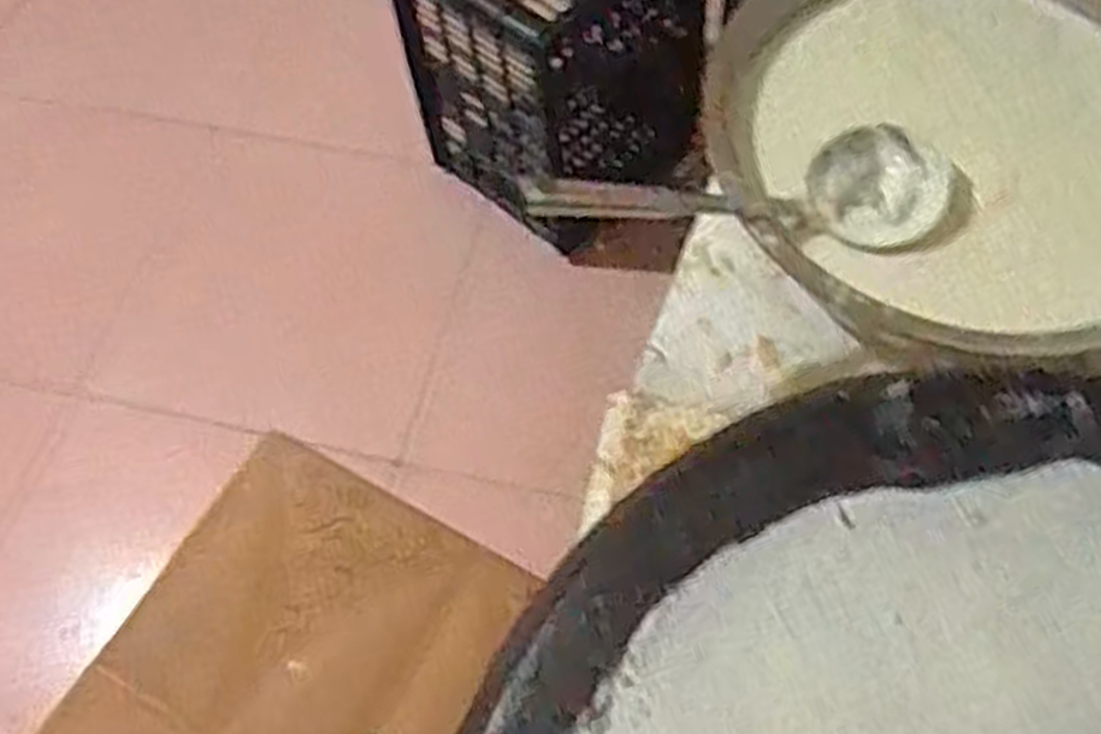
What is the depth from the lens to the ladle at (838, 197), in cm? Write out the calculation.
Edges: (537, 217), (941, 155)
True span across the line of sight ≈ 31.1 cm
Span in the image = √((941 − 537)² + (217 − 155)²) = 409 px
Focal length ≈ 1040 px
Distance from the camera = focal length × true span ÷ span in the image = 1040 × 31.1 ÷ 409 = 79.1 cm
